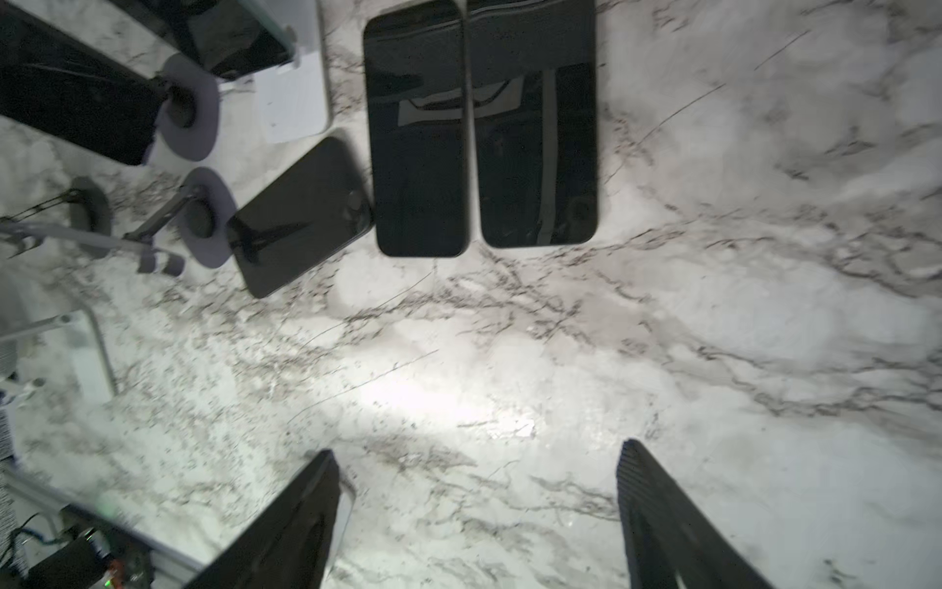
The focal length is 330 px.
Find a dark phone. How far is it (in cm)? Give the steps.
Location: (309, 213)
Edges: (273, 182), (324, 259)
Apparent span = sqrt((324 - 273)**2 + (259 - 182)**2) = 92 px
Physical span ~ 7.4 cm
Distance = focal length * physical span / apparent span = 330 * 7.4 / 92 = 26.5 cm
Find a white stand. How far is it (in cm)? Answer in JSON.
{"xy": [292, 96], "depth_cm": 24.7}
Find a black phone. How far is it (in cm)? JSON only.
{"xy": [413, 43], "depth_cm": 21.1}
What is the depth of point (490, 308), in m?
0.226
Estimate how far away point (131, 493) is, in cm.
43.4
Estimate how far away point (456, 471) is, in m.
0.255
